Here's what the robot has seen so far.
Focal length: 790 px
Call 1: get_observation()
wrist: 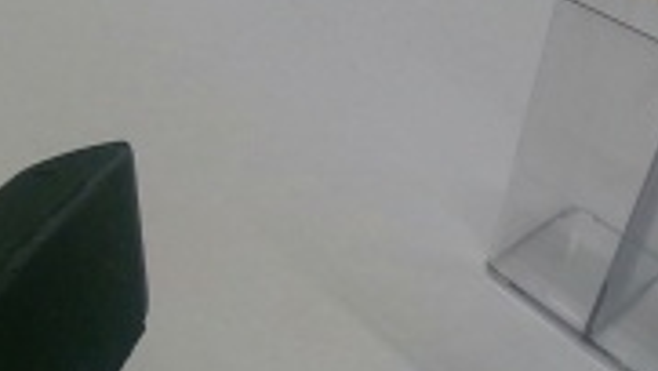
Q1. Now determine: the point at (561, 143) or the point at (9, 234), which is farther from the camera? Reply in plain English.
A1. Looks like the point at (561, 143).

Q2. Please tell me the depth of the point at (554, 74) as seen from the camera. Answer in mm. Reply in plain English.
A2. Close to 215 mm.

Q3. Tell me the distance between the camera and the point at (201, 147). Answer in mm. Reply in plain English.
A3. Estimated at 304 mm.

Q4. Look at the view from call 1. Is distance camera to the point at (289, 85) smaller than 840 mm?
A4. yes

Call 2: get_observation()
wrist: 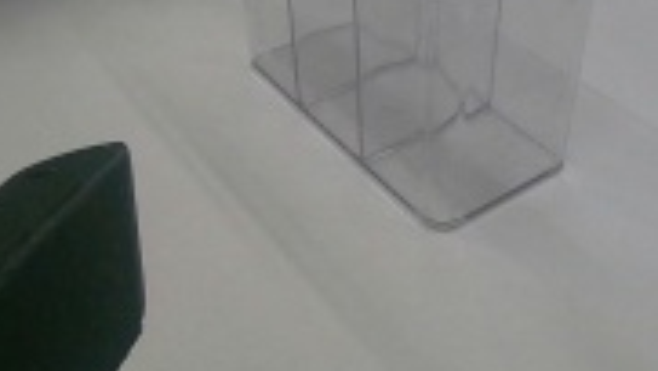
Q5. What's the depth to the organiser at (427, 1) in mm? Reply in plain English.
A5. I'd say 199 mm.

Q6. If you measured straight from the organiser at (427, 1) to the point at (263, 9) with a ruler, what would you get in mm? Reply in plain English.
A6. It comes to 104 mm.

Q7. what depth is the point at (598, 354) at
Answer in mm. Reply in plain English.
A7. Roughly 212 mm from the viewpoint.

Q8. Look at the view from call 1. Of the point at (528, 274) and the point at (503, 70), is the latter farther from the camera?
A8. yes

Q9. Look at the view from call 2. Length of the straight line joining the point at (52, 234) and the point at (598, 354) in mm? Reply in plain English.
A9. About 173 mm.

